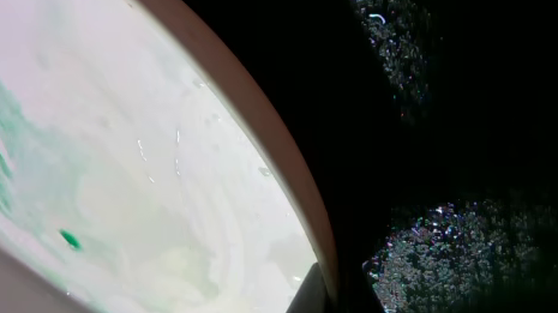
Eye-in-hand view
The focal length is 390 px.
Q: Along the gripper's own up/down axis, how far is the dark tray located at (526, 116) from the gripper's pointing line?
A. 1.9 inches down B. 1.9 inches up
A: B. 1.9 inches up
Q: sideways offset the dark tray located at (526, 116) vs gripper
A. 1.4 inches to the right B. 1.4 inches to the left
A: A. 1.4 inches to the right
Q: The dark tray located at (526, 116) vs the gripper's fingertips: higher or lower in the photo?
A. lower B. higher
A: B. higher
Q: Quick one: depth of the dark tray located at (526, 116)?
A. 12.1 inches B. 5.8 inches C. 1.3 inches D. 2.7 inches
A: D. 2.7 inches
